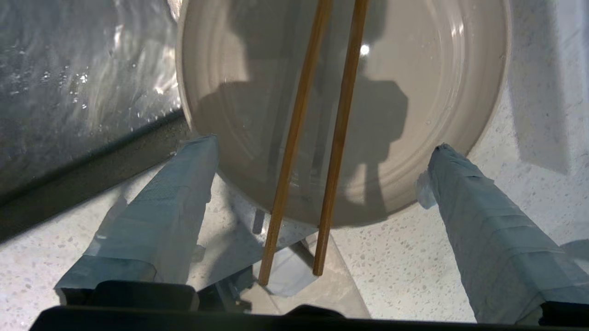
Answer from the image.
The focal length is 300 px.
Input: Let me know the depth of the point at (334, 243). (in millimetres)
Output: It's 228 mm away.
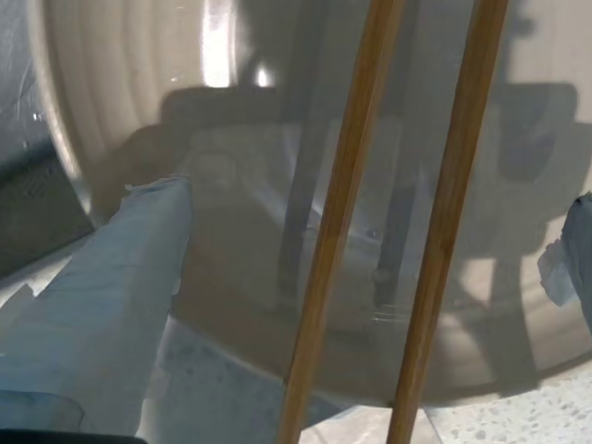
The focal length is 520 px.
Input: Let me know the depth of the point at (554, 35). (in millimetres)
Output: It's 140 mm away.
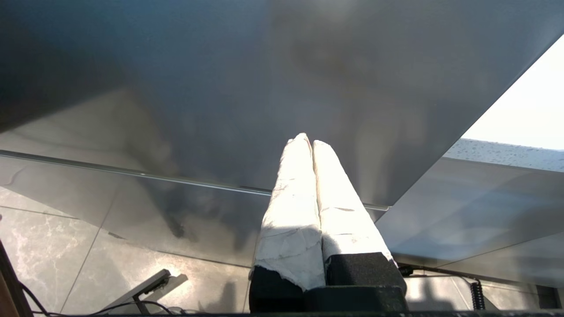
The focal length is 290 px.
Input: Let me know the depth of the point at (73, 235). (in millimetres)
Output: It's 1127 mm away.
